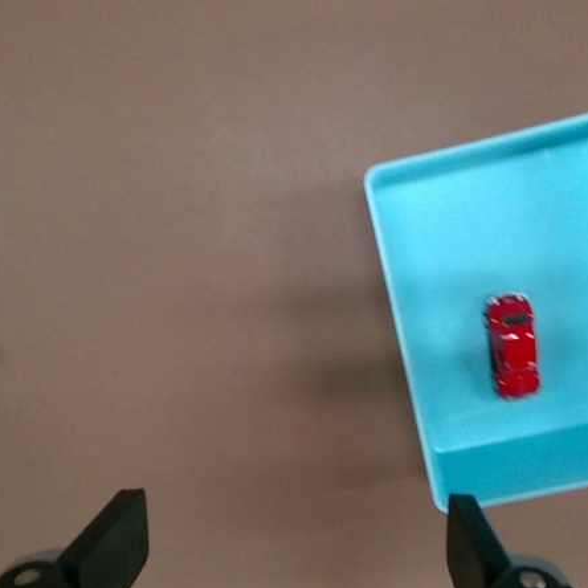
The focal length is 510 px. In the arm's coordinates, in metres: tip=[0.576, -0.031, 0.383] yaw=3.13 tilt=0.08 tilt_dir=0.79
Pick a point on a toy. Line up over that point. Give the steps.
Toy: at (510, 347)
Where the gripper would land: (342, 312)
Offset right in the image ≈ 0.166 m
Offset up in the image ≈ -0.029 m
Image right, in the arm's axes = (cos(yaw), sin(yaw)) = (cos(3.13), sin(3.13)) = (-1.000, 0.012)
Image up, in the arm's axes = (-sin(yaw), cos(yaw)) = (-0.012, -1.000)
Move = offset right · image right + offset up · image up = 0.166 · (-1.000, 0.012) + (-0.029) · (-0.012, -1.000) = (-0.166, 0.031) m
New position = tip + move = (0.576, -0.031) + (-0.166, 0.031) = (0.410, 0.000) m
Length of the move = √((-0.166)² + 0.031²) = 0.169 m
Lined up to begin with (within 0.02 m)? 0.169 ≥ 0.02, so no
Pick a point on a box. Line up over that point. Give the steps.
Box: at (391, 290)
Where the gripper would land: (342, 312)
Offset right in the image ≈ 0.047 m
Offset up in the image ≈ 0.033 m
Image right, in the arm's axes = (cos(yaw), sin(yaw)) = (cos(3.13), sin(3.13)) = (-1.000, 0.012)
Image up, in the arm's axes = (-sin(yaw), cos(yaw)) = (-0.012, -1.000)
Move = offset right · image right + offset up · image up = 0.047 · (-1.000, 0.012) + 0.033 · (-0.012, -1.000) = (-0.047, -0.032) m
New position = tip + move = (0.576, -0.031) + (-0.047, -0.032) = (0.529, -0.063) m
Length of the move = √((-0.047)² + (-0.032)²) = 0.057 m
Lined up to begin with (within 0.02 m)? 0.057 ≥ 0.02, so no
